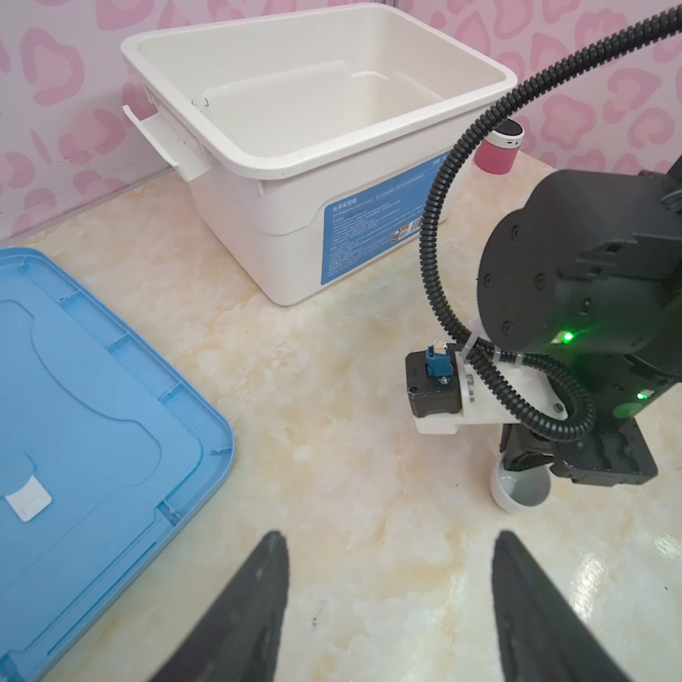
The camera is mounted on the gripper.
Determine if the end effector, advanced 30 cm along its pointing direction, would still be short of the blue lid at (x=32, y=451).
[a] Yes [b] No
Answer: b
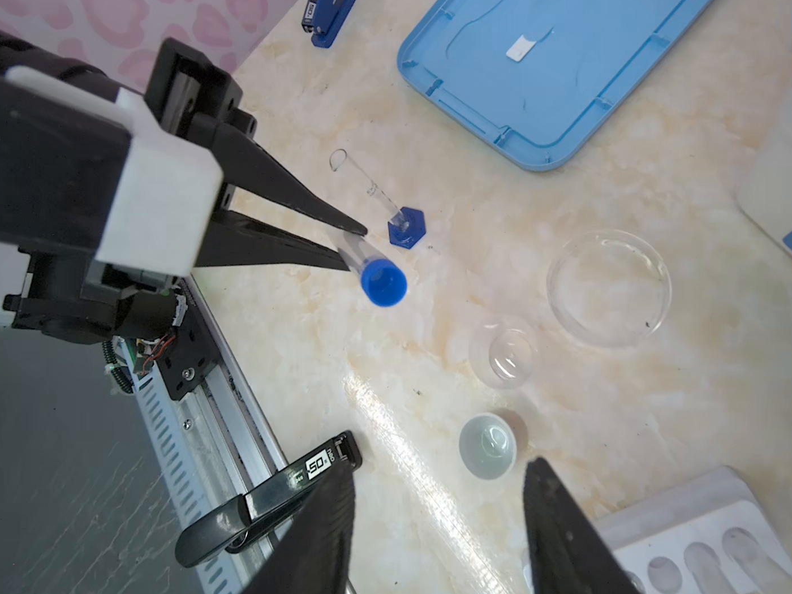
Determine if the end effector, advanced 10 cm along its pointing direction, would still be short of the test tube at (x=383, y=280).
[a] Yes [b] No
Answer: b
